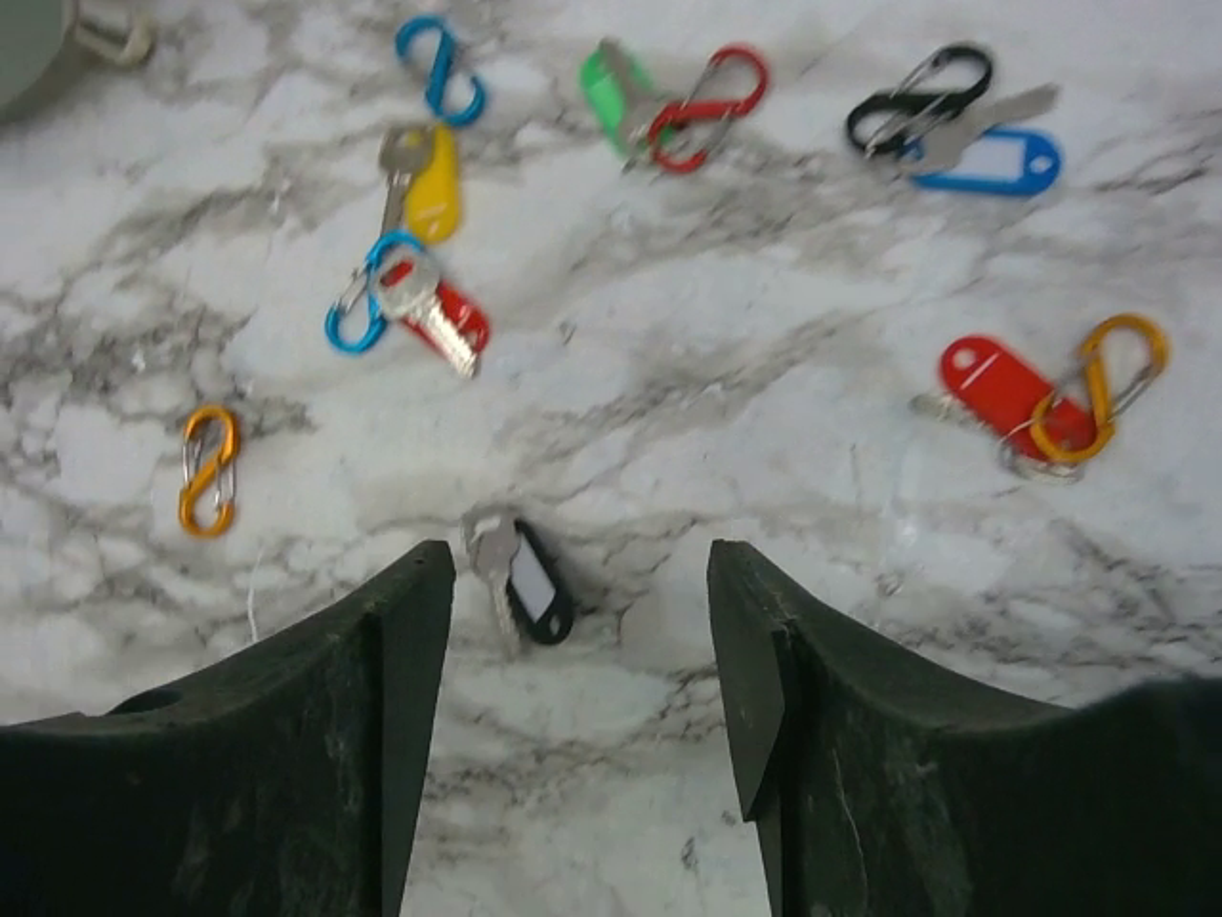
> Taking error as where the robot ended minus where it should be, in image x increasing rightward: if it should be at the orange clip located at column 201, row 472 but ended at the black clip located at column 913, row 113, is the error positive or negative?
Positive
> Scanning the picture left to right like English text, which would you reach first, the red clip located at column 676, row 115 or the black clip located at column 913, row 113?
The red clip
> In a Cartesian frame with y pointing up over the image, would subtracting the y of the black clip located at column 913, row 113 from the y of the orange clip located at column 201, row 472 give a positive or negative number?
Negative
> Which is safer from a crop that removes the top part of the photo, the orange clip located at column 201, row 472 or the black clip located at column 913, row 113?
The orange clip
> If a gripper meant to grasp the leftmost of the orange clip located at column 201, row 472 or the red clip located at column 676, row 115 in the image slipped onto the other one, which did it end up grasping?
The red clip
